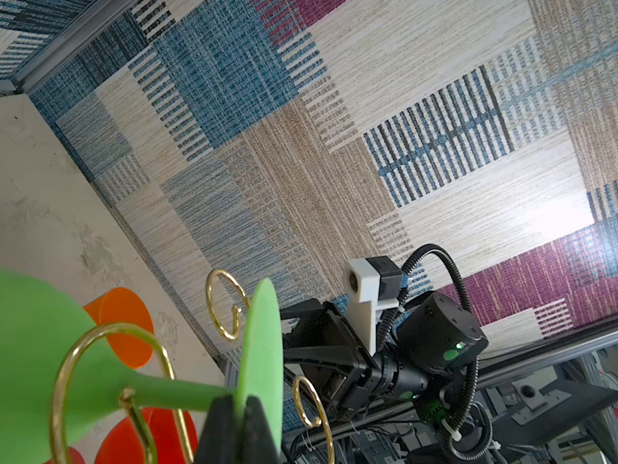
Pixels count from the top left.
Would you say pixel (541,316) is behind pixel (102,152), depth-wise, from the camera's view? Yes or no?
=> yes
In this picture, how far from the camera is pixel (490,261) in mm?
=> Around 824 millimeters.
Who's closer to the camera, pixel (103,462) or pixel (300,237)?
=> Pixel (103,462), it seems.
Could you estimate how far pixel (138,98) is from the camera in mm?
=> It's about 633 millimeters away.
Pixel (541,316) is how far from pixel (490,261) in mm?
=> I'd say 182 millimeters.
